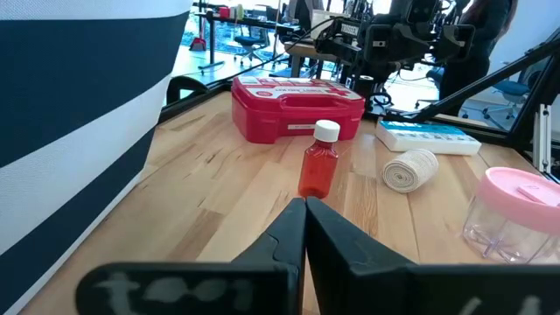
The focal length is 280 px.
Would the white roll have to move rightward in the picture to reach its centre? no
If only the right half of the picture were kept, would the white roll be cropped out? no
